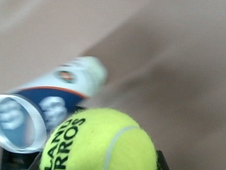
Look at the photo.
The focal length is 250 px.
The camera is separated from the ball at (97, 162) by 116 millimeters.
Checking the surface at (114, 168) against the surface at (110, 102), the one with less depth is the surface at (114, 168).
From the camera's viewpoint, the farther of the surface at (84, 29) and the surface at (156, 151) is the surface at (84, 29).
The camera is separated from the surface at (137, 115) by 468 millimeters.
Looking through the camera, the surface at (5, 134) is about 309 millimeters away.
